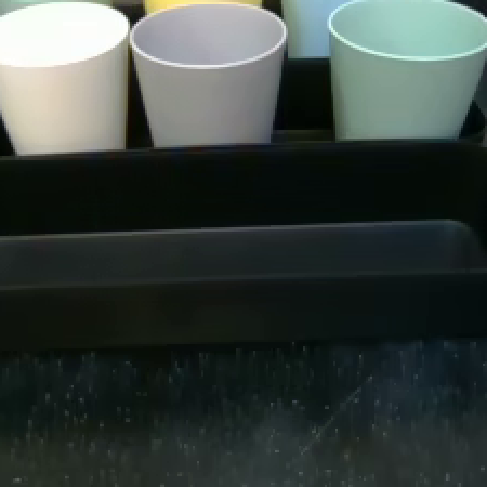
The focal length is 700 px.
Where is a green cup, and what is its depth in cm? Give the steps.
Position in the image: (401, 89)
Opposite edges: (332, 68), (484, 65)
Apparent size = √((484 - 332)² + (68 - 65)²) = 152 px
Real size ≈ 6.7 cm
Distance from the camera = focal length × real size / apparent size = 700 × 6.7 / 152 = 30.9 cm
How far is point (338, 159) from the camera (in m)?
0.32
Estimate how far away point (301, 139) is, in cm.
40.1
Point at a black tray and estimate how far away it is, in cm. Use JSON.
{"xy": [382, 239], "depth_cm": 33.0}
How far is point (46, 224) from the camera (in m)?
0.34
